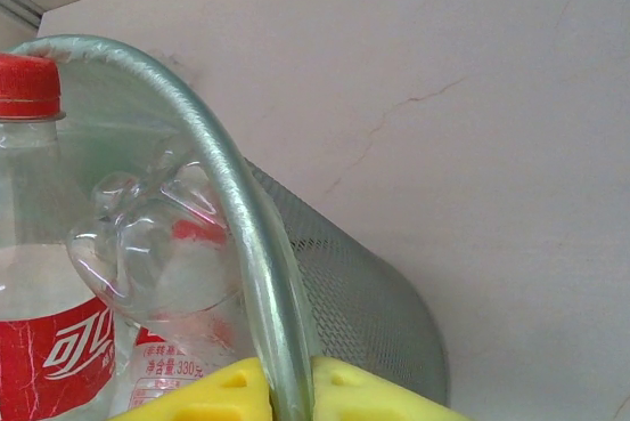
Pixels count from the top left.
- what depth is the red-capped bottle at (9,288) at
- 0.151 metres
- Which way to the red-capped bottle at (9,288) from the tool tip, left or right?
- Left
